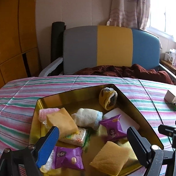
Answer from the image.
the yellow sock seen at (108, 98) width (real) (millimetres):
60
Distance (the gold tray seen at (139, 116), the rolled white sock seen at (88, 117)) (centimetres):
13.6
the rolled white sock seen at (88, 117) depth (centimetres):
23.9
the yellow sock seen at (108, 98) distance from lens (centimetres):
28.8
